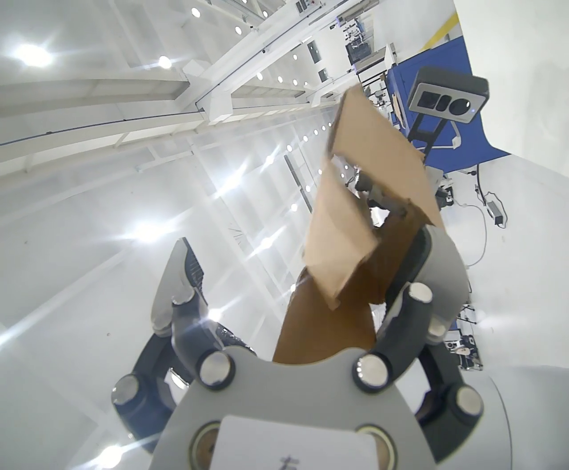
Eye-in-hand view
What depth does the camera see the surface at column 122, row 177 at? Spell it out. Three thousand four hundred forty-seven millimetres.
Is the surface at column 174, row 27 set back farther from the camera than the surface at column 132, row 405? Yes.
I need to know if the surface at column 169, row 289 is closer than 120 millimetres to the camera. Yes.
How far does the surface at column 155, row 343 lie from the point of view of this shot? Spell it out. Seventy-eight millimetres.
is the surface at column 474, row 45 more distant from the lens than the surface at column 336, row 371 Yes.
